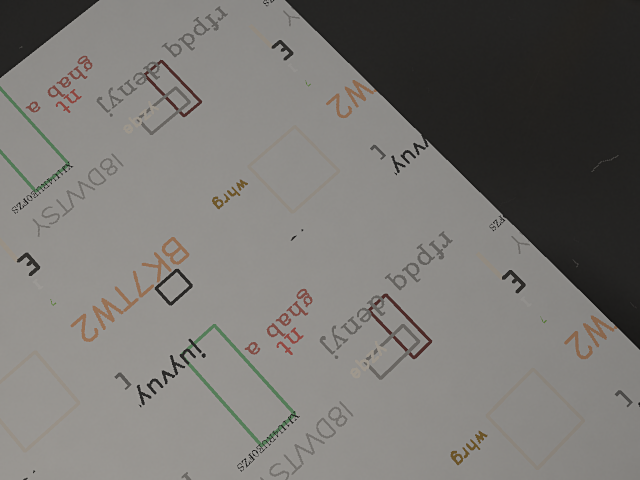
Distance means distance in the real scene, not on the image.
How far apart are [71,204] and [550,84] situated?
204mm

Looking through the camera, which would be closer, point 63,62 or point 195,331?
point 195,331

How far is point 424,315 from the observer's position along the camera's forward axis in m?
0.30

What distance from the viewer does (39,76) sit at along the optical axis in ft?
1.04

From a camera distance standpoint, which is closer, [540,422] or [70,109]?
[540,422]

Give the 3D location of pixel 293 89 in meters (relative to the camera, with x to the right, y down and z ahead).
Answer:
(-0.011, -0.063, 0.317)

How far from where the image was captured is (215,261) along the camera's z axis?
300 mm

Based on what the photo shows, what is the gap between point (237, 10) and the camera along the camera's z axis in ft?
1.07

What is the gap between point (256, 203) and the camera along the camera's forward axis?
1.004 ft

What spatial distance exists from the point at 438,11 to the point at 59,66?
0.532 ft

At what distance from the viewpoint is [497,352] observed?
294 millimetres

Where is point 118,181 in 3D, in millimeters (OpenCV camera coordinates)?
(-81, -24, 307)

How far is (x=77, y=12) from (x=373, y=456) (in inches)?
8.67

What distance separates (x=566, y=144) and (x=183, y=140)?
0.517ft

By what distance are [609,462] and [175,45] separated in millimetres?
240

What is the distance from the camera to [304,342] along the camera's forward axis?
0.29 metres

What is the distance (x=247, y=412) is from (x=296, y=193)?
0.09 m

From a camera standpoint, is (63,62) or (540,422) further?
(63,62)

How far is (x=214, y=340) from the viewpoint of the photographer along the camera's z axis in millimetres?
293

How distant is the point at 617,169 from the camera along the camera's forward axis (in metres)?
0.31

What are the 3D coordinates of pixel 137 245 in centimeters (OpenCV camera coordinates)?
(-7.2, 0.2, 30.1)
